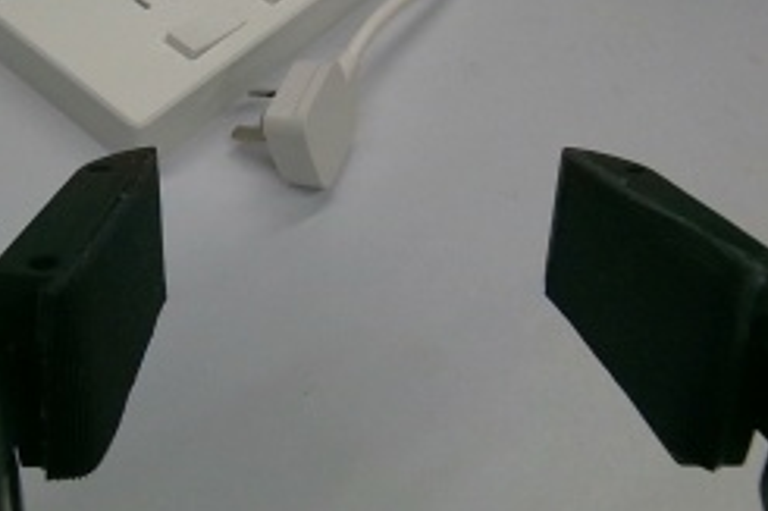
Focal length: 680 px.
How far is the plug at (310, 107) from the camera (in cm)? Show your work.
Actual size ≈ 4.2 cm
Edges: (276, 172), (333, 64)
Size in pixels = sqrt((333 - 276)^2 + (172 - 64)^2) = 122 px
Distance = focal length * actual size / size in pixels = 680 * 4.2 / 122 = 23.4 cm
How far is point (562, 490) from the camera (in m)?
0.201
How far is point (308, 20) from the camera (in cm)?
27.3
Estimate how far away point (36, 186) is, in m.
0.230
